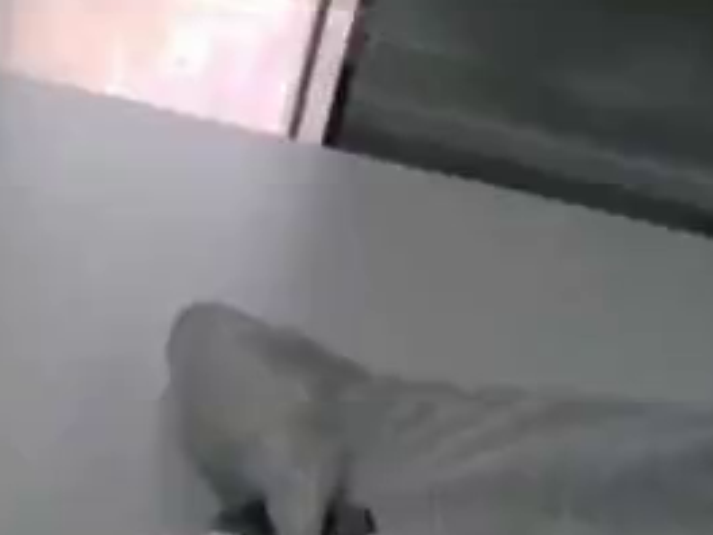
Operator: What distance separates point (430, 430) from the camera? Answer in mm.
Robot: roughly 292 mm
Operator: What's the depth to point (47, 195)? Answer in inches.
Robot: roughly 16 in
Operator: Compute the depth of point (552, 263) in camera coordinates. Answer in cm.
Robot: roughly 51 cm
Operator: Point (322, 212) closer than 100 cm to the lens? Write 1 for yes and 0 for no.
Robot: 1
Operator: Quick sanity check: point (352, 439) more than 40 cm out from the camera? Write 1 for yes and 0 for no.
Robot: 0
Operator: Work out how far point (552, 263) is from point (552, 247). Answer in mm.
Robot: roughly 34 mm
